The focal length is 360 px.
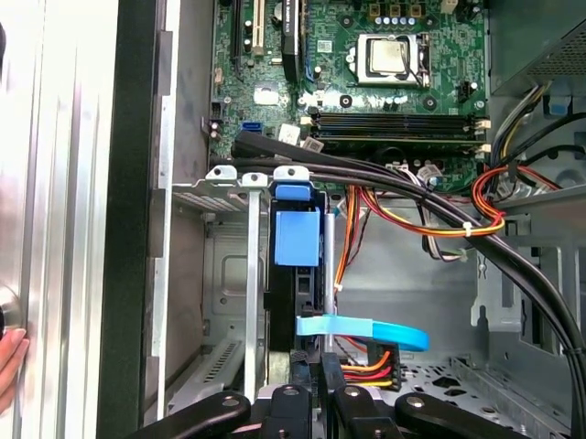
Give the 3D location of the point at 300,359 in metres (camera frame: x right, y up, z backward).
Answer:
(0.004, -0.065, -0.172)

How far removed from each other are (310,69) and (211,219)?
16.1 centimetres

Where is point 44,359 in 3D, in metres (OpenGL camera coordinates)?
(-0.229, -0.125, -0.329)

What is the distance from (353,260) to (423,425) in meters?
0.234

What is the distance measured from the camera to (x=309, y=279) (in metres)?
0.178

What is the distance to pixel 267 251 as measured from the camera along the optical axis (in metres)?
0.181

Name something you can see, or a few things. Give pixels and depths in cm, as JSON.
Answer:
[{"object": "motherboard", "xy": [367, 73], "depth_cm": 31.8}, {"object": "disk", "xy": [295, 239], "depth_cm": 17.4}]

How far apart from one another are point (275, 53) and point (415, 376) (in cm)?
30.1

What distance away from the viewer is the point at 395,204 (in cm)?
32.9

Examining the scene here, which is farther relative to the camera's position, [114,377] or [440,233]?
[440,233]

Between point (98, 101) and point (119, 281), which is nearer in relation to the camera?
point (119, 281)

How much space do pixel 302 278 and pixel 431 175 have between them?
18.1 cm

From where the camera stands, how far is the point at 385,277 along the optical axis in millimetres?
327

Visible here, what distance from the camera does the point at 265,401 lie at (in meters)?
0.114

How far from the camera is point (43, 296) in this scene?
1.092 feet

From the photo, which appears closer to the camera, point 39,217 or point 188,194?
point 188,194

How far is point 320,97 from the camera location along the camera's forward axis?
32.1 centimetres

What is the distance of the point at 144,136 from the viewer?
0.161 metres
